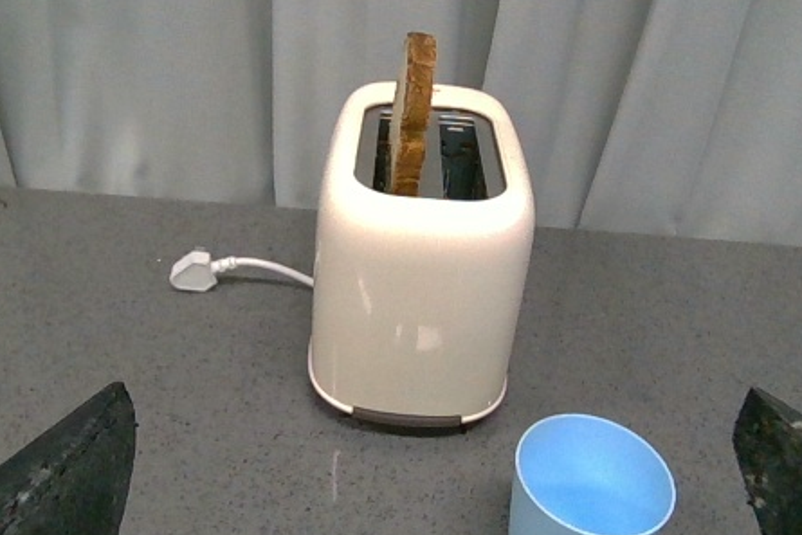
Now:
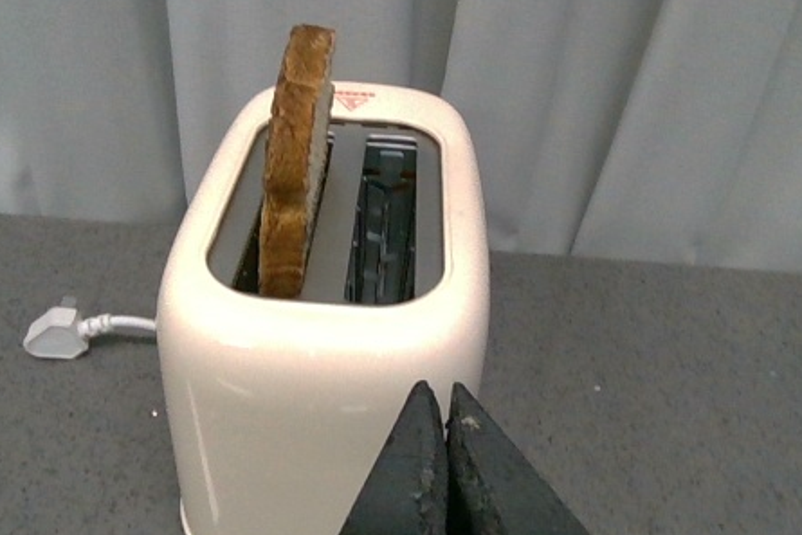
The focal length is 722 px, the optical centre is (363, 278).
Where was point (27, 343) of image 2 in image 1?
[173, 277]
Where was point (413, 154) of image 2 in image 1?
[472, 128]
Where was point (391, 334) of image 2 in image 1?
[477, 216]
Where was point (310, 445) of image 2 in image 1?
[421, 296]
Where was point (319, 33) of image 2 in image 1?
[426, 36]
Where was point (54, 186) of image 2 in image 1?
[169, 173]
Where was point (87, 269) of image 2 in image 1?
[201, 233]
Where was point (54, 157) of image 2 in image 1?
[172, 149]
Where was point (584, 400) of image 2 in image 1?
[592, 322]
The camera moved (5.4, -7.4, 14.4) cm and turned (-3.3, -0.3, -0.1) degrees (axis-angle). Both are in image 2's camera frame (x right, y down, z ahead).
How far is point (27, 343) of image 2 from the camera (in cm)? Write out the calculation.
In image 1: (173, 277)
Lens distortion: small
Without the rotation = (173, 277) rotated by (3.3, 0.3, 0.1) degrees = (177, 235)
Shift in x = 177 - 27 = 150 px
Pixels from centre = 177 - 363 = -186 px
Depth = (focal length × move right - pixels from centre × move ahead) / shift = (722 × 5.4 - (-186) × 14.4) / 150 = (3898.8 - (-2678.4)) / 150 = 6577.2 / 150 = 43.8 cm
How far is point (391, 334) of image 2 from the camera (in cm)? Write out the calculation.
In image 1: (477, 216)
Lens distortion: small
Without the rotation = (477, 216) rotated by (3.3, 0.3, 0.1) degrees = (482, 174)
Shift in y = 174 - 334 = -160 px
Pixels from centre = 174 - 278 = -104 px
Depth = (focal length × move down - pixels from centre × move ahead) / shift = (722 × (-7.4) - (-104) × 14.4) / (-160) = (-5342.8 - (-1497.6)) / (-160) = -3845.2 / (-160) = 24.0 cm
